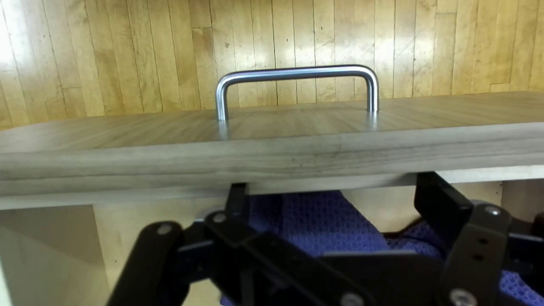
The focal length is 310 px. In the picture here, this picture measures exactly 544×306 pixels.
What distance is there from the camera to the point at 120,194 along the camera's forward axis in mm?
148

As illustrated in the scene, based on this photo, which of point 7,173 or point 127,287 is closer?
point 127,287

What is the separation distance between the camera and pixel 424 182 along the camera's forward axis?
0.150 metres

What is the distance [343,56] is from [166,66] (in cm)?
52.6

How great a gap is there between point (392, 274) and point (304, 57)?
90.0 cm

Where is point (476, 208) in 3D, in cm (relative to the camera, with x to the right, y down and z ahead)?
(7.8, 2.1, 12.1)

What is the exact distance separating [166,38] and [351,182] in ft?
2.993

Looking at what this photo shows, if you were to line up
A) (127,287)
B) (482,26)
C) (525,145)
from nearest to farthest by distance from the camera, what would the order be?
(127,287), (525,145), (482,26)

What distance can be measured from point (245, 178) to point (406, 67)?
929 mm

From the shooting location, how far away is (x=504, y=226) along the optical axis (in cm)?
10.8

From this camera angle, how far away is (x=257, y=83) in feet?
3.121

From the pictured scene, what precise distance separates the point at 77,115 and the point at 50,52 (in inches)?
7.54

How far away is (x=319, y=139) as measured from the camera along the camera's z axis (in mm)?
143

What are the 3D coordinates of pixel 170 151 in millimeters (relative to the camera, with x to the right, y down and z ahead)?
(-48, -1, 144)

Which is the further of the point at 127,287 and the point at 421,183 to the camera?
the point at 421,183

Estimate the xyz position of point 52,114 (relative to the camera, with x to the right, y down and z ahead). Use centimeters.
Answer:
(-67.7, -11.8, 95.5)

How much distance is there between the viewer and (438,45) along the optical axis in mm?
920

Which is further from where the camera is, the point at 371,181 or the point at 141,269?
the point at 371,181

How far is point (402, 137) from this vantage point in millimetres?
143

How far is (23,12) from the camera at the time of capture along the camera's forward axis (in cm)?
89.1

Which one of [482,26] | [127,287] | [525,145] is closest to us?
[127,287]

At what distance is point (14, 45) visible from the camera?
910mm

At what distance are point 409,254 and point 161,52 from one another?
0.963 meters
